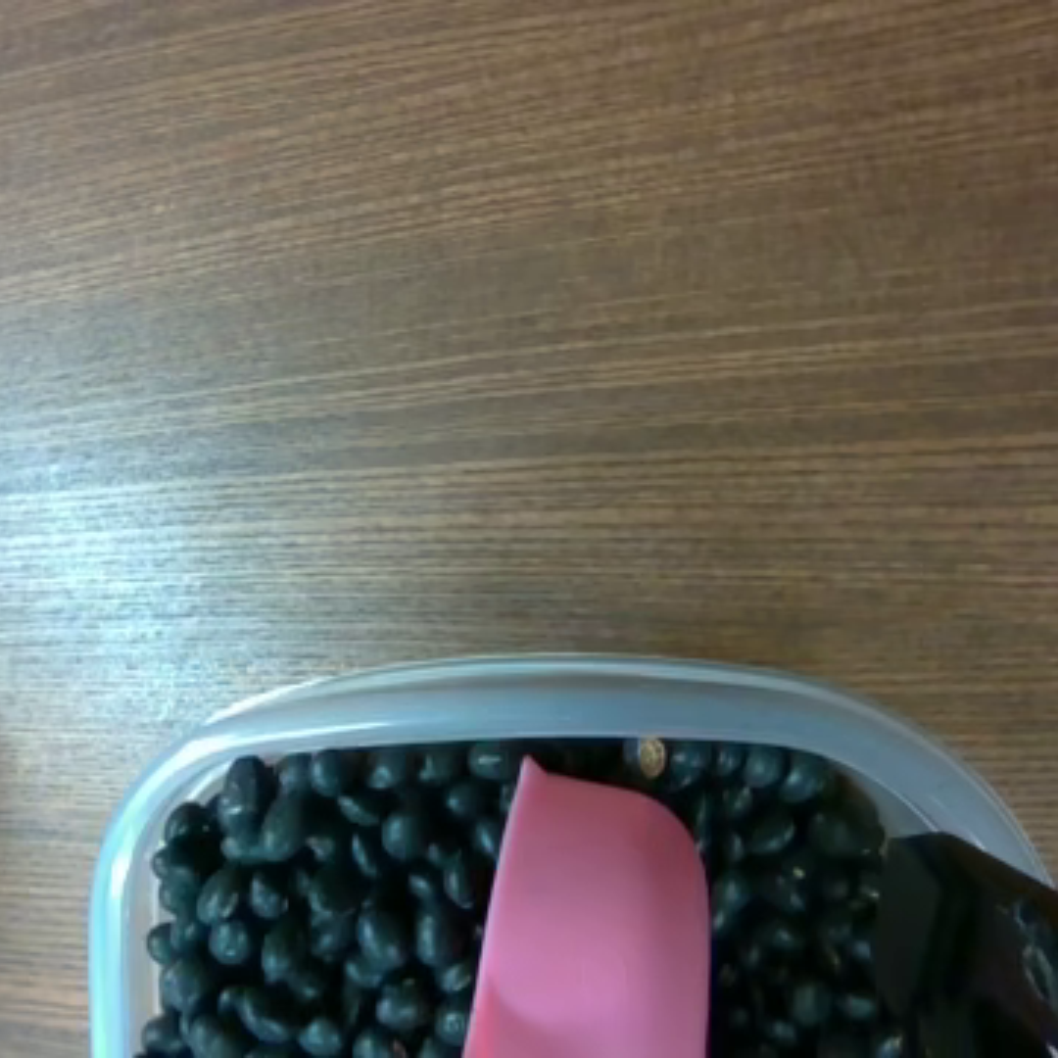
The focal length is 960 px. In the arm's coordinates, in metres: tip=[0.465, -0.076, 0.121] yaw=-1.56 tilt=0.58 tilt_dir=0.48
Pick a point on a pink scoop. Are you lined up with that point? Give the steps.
Pink scoop: at (592, 965)
Going straight down, the gripper lands at: (564, 767)
Error right in the picture ~ 0.007 m
Error up in the picture ~ -0.026 m
Picture right, in the arm's axes = (cos(yaw), sin(yaw)) = (cos(-1.56), sin(-1.56)) = (0.011, -1.000)
Picture up, in the arm's axes = (-sin(yaw), cos(yaw)) = (1.000, 0.011)
Move = error right * picture right + error up * picture up = 0.007 * (0.011, -1.000) + (-0.026) * (1.000, 0.011) = (-0.026, -0.007) m
Target = tip + move = (0.465, -0.076) + (-0.026, -0.007) = (0.439, -0.083) m
Distance to move = sqrt((-0.026)**2 + (-0.007)**2) = 0.027 m
Lined up (within 0.02 m)? 0.027 >= 0.02, so no
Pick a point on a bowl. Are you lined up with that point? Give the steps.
Bowl: at (548, 695)
Going straight down, the gripper lands at: (564, 767)
Error right in the picture ~ -0.002 m
Error up in the picture ~ 0.012 m
Picture right, in the arm's axes = (cos(yaw), sin(yaw)) = (cos(-1.56), sin(-1.56)) = (0.011, -1.000)
Picture up, in the arm's axes = (-sin(yaw), cos(yaw)) = (1.000, 0.011)
Move = error right * picture right + error up * picture up = -0.002 * (0.011, -1.000) + 0.012 * (1.000, 0.011) = (0.012, 0.002) m
Target = tip + move = (0.465, -0.076) + (0.012, 0.002) = (0.477, -0.074) m
Distance to move = sqrt(0.012**2 + 0.002**2) = 0.012 m
Lined up (within 0.02 m)? 0.012 < 0.02, so yes
